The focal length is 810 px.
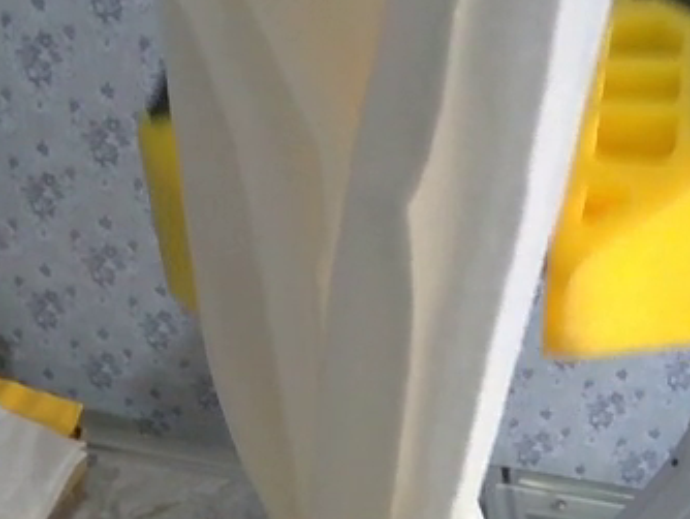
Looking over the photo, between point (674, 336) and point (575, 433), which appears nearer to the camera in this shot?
point (674, 336)

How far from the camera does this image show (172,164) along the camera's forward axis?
126 mm

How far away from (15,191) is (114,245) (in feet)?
0.336

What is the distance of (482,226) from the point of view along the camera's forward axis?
4.7cm

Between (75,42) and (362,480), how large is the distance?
692 millimetres

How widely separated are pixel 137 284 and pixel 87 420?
177mm

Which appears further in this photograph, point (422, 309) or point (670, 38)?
point (670, 38)

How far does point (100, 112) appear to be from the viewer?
2.315ft

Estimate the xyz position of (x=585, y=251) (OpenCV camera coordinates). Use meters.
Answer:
(0.030, -0.001, 0.103)

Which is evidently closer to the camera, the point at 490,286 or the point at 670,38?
the point at 490,286

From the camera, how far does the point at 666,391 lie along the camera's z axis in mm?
808

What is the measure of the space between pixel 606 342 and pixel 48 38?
0.661 m

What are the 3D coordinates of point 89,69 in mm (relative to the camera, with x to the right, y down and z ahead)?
(-216, -160, 687)

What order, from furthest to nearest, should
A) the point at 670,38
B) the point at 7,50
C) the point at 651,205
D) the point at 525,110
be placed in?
the point at 7,50
the point at 670,38
the point at 651,205
the point at 525,110

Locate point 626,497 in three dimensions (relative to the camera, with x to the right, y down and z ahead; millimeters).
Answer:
(303, 255, 864)

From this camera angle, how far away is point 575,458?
2.829ft

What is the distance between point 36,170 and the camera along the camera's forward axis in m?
0.737

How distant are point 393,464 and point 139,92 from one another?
0.687m

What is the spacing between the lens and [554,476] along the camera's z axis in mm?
870

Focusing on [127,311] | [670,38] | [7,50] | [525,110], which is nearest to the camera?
[525,110]

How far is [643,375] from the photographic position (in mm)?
802

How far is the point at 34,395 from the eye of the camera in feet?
2.458

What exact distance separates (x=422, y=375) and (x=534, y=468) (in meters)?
0.877
